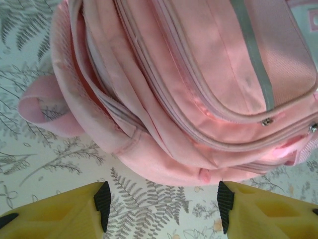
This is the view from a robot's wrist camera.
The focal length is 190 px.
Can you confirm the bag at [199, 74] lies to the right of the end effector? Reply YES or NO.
YES
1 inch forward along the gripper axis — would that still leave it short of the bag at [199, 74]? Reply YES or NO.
YES
